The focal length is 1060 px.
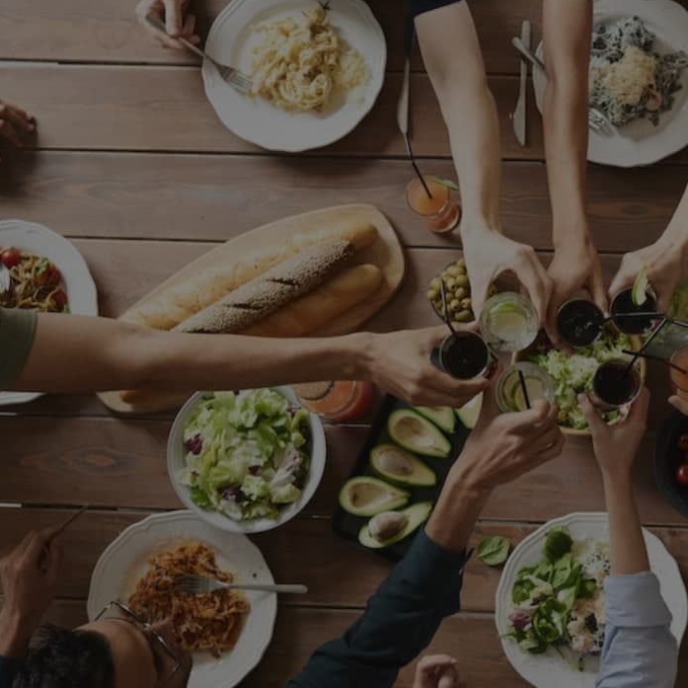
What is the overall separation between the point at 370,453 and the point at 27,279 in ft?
2.66

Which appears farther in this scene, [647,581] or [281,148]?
[281,148]

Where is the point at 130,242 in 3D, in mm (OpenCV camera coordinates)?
(-465, -222, 2316)

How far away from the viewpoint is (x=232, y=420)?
213cm

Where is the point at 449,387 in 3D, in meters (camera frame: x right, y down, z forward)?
(0.19, 0.08, 1.93)

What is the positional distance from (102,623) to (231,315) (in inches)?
25.1

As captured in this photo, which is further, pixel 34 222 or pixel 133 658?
pixel 34 222

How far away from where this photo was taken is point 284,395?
85.8 inches

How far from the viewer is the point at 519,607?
6.83 feet

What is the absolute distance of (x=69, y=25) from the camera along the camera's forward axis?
237 cm

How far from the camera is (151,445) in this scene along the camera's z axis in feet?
7.41

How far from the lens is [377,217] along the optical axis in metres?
2.24

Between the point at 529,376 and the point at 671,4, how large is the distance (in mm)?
875

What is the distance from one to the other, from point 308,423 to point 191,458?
0.25 m

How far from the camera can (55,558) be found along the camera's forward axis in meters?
2.20

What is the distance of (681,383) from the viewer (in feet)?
6.67

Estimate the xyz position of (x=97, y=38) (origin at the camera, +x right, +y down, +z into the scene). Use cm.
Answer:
(-55, -68, 236)

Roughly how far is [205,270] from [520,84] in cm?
78

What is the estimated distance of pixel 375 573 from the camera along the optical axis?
218cm

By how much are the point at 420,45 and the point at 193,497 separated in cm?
105

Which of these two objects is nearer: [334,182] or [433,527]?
[433,527]
